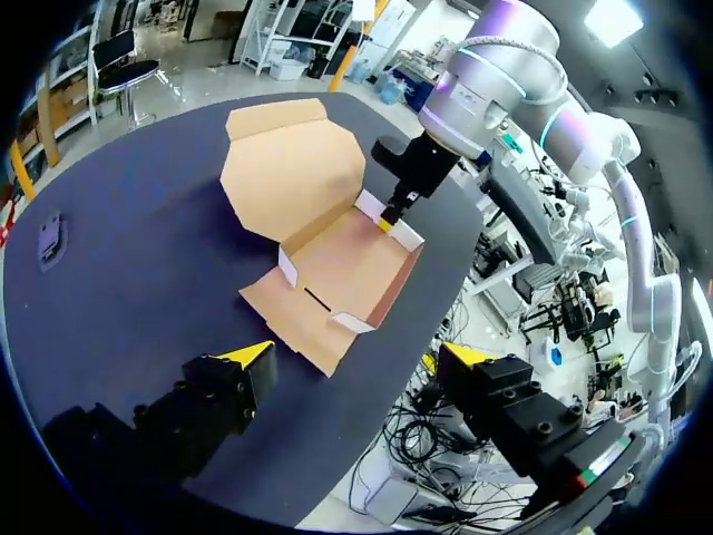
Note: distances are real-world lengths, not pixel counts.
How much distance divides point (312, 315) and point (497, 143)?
15.090 feet

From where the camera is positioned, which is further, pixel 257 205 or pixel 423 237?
pixel 423 237

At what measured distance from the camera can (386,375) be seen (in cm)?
29.1

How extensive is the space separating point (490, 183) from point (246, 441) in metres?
1.42

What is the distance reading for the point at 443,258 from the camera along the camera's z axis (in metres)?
0.47

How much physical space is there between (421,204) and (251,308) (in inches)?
17.03

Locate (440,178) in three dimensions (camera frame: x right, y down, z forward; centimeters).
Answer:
(10.8, -10.9, 28.4)

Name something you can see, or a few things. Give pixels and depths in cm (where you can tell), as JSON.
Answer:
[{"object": "box", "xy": [334, 256], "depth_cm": 34.2}, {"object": "table", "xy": [145, 222]}]

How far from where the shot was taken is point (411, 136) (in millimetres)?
2851

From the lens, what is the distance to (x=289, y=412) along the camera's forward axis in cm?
21.4

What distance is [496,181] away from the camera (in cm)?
109.9

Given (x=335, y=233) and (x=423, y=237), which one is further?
(x=423, y=237)

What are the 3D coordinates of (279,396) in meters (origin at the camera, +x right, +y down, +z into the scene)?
(-0.088, 0.149, 0.219)

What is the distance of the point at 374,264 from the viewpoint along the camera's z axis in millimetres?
370

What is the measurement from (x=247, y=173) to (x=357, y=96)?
11.500 ft

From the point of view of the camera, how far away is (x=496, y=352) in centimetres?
160.5

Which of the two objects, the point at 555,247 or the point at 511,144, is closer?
the point at 555,247

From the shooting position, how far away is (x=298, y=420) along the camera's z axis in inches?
8.40
